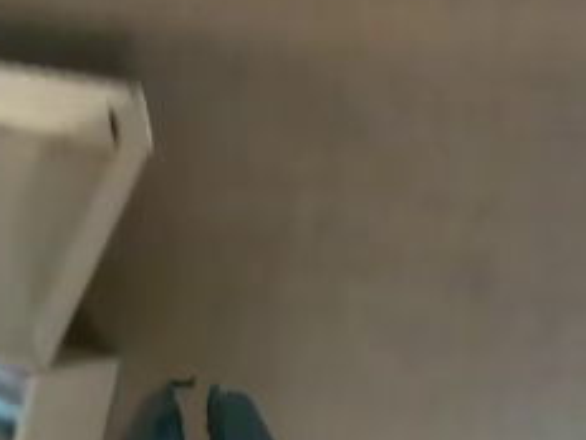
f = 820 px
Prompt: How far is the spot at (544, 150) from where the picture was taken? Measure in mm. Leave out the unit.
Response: 428

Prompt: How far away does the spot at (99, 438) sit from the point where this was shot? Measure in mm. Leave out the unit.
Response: 440

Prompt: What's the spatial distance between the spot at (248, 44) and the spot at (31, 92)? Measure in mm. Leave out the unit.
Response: 124

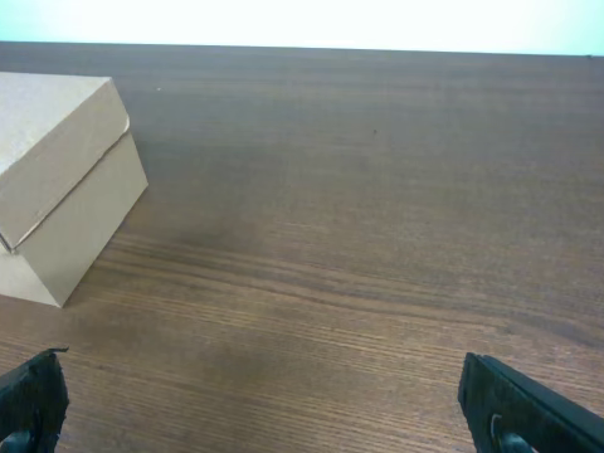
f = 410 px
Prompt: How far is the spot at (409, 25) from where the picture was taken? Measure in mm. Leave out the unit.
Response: 536

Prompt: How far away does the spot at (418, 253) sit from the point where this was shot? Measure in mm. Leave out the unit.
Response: 298

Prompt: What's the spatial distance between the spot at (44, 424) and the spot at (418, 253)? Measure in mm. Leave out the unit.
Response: 257

